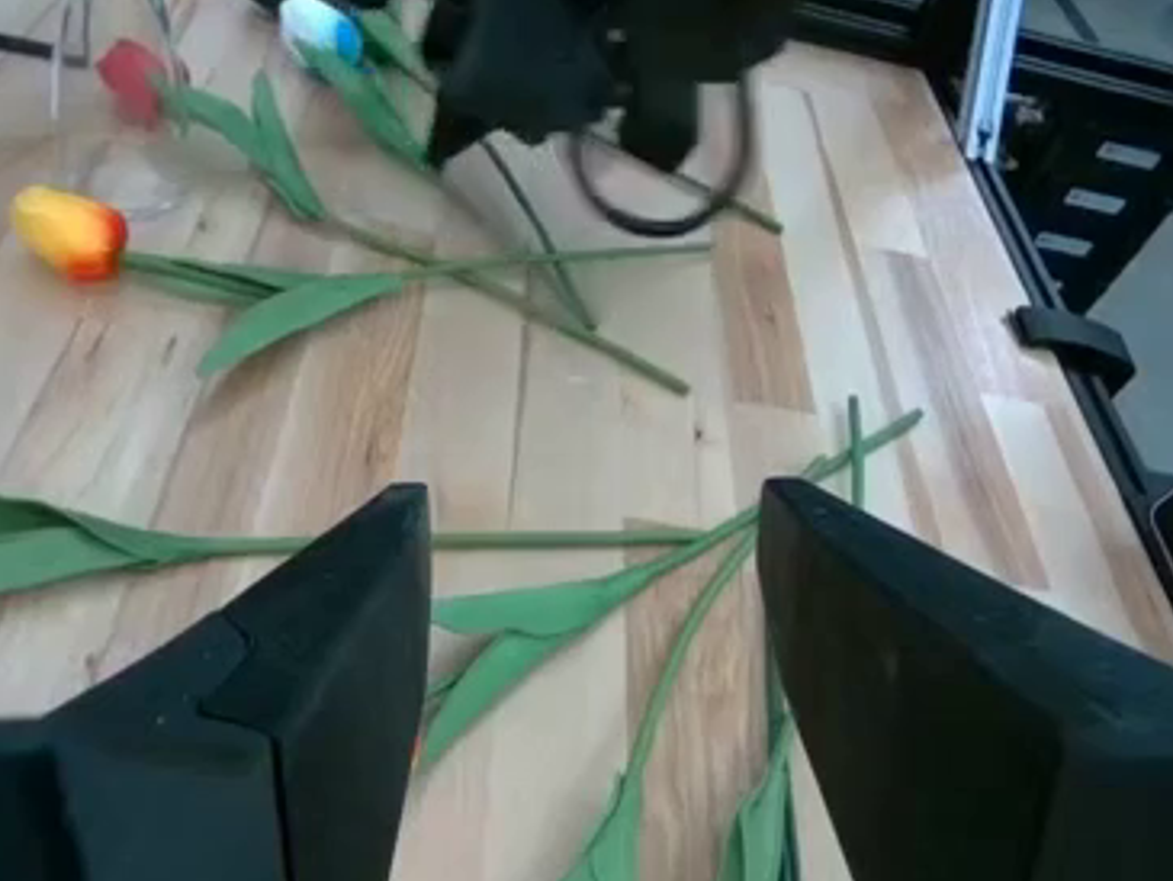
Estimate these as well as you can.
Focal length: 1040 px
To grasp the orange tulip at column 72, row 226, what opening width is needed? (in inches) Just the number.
1.2
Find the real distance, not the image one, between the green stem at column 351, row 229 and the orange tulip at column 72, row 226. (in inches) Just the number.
4.7
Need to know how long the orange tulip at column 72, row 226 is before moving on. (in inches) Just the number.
1.8
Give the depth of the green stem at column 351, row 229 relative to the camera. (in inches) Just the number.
18.7
